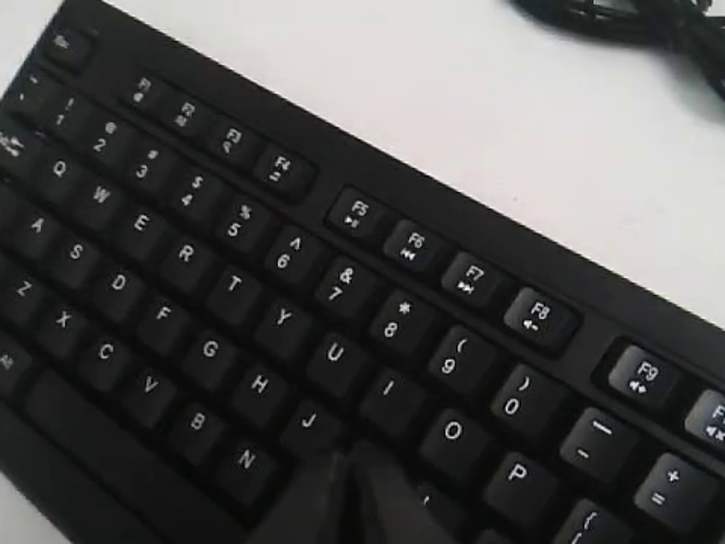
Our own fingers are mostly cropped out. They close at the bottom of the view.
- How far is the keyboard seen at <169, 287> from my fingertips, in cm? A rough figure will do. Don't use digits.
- twelve centimetres
